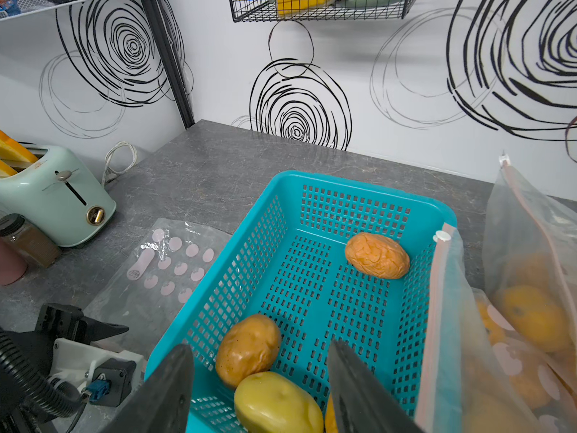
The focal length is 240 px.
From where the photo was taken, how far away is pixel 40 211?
38.6 centimetres

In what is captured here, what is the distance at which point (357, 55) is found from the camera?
1.705ft

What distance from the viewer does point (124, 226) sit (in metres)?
0.501

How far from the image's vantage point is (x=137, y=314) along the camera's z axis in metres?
0.367

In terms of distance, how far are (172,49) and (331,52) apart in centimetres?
51.0

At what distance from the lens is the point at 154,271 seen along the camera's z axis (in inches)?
16.58

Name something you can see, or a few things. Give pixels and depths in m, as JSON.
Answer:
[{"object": "wrinkled orange potato", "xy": [377, 256], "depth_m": 0.371}]

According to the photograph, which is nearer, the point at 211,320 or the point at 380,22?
the point at 211,320

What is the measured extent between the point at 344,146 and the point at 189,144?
46.5cm

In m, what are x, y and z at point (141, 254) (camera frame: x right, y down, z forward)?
(-0.290, 0.070, 0.446)

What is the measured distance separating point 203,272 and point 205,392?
0.601ft

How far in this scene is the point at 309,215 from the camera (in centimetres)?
44.6

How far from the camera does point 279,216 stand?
42.8cm

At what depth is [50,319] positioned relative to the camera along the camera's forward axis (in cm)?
24.4

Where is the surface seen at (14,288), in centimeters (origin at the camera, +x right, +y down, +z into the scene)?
(-52.4, 12.9, 40.2)

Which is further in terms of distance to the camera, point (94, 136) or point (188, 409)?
point (94, 136)

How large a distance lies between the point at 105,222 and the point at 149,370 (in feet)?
1.279

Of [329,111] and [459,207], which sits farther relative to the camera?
[329,111]
